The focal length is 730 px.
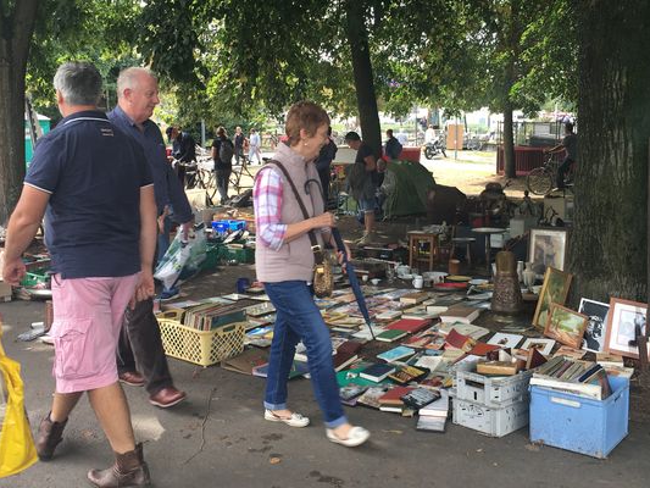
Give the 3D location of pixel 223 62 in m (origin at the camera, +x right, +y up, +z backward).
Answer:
(-2.04, 3.65, -14.71)

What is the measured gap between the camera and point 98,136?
10.8ft

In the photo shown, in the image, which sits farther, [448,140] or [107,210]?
[448,140]

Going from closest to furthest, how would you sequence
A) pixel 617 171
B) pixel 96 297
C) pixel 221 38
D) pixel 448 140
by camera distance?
pixel 96 297 → pixel 617 171 → pixel 221 38 → pixel 448 140

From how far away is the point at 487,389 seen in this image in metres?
4.16

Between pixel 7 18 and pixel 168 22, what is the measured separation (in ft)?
8.58

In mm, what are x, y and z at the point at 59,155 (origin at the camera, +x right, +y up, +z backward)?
(-1163, 387, -3194)

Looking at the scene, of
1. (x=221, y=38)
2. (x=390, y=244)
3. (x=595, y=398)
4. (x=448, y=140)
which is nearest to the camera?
(x=595, y=398)

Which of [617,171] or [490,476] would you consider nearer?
[490,476]

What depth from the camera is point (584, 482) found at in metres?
3.67

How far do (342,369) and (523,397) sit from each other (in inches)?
58.6

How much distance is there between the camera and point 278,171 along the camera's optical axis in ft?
12.9

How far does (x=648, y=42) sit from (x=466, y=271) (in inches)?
174

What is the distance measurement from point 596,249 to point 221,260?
219 inches

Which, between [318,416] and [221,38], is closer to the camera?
[318,416]

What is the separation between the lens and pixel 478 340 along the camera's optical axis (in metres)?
6.02

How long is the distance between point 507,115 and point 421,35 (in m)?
9.18

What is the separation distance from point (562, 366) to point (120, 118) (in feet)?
10.4

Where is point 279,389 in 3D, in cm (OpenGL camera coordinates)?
(-27, -87, -437)

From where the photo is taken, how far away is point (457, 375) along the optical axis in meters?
4.30

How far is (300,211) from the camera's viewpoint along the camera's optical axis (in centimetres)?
399

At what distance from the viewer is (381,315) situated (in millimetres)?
7028

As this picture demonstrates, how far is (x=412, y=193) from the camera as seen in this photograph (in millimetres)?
14806
